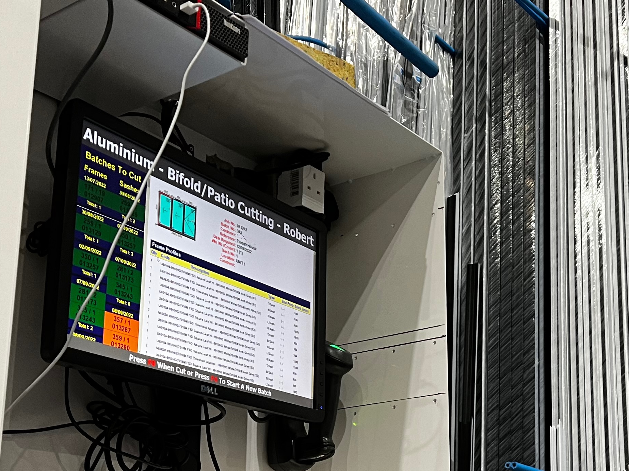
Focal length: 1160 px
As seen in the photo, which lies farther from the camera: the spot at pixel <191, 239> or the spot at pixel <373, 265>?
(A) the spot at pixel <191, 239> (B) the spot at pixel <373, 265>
(B) the spot at pixel <373, 265>

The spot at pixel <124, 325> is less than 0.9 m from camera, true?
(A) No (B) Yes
(A) No

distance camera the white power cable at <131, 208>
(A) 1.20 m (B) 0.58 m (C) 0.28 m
(A) 1.20 m

